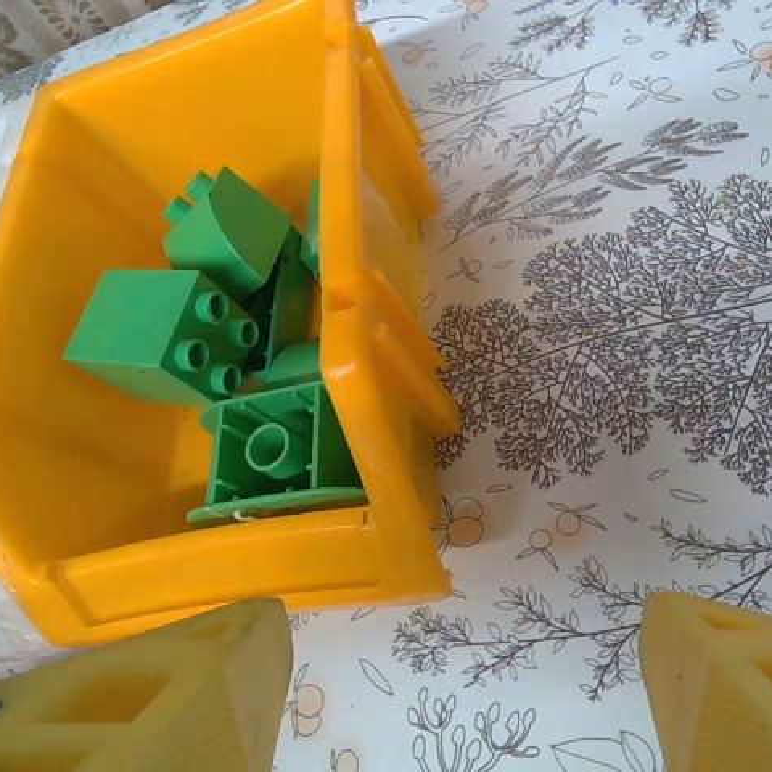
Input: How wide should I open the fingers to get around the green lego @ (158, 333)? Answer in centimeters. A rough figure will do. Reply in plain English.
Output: In reality, the green lego @ (158, 333) is 5 centimeters wide.
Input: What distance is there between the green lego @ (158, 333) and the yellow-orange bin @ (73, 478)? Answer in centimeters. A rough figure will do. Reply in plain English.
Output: The distance from the green lego @ (158, 333) to the yellow-orange bin @ (73, 478) is 5 centimeters.
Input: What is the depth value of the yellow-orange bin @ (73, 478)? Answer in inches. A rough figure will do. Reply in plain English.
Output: The distance between the lens and the yellow-orange bin @ (73, 478) is 7 inches.
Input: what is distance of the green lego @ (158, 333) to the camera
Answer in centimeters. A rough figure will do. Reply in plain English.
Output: The green lego @ (158, 333) has a depth from the camera of 18 centimeters.
